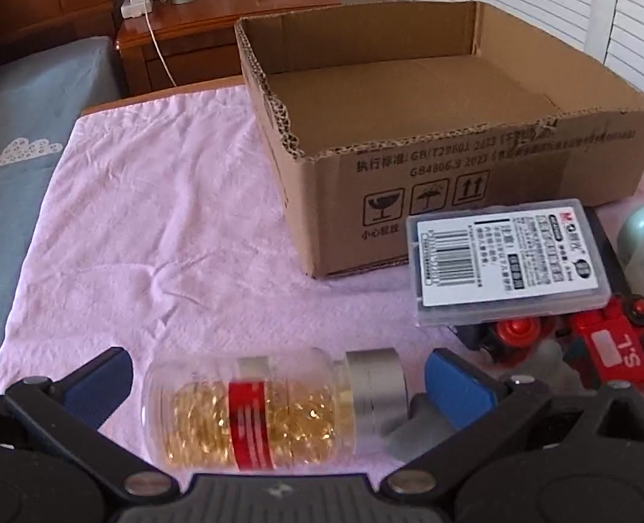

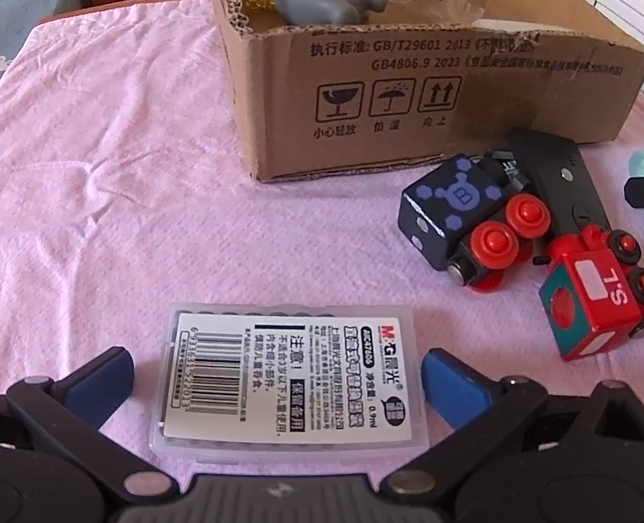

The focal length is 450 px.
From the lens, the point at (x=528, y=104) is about 20.3 centimeters away.
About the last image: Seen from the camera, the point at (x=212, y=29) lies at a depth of 29.5 centimeters.
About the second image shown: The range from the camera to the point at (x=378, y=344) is 15.8 centimeters.
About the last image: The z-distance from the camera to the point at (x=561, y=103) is 20.8 centimeters.
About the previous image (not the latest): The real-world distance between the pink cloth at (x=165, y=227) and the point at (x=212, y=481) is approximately 22.3 centimeters.
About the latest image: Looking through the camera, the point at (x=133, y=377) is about 13.4 centimeters away.
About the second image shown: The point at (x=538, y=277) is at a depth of 18.5 centimeters.
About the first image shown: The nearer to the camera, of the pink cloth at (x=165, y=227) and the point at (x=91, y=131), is the pink cloth at (x=165, y=227).
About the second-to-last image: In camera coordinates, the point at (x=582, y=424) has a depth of 7.4 centimeters.
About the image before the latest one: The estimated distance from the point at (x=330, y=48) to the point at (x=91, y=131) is 23.0 centimeters.
